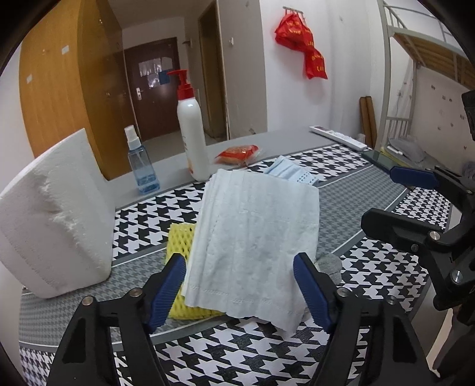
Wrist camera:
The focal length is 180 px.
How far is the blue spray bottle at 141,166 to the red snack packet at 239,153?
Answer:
18.9 cm.
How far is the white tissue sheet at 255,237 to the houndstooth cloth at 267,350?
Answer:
9.9 cm.
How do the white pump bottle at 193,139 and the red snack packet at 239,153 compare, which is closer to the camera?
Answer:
The white pump bottle.
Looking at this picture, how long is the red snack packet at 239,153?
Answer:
8.3 cm.
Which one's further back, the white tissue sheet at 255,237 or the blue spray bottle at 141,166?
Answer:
The blue spray bottle.
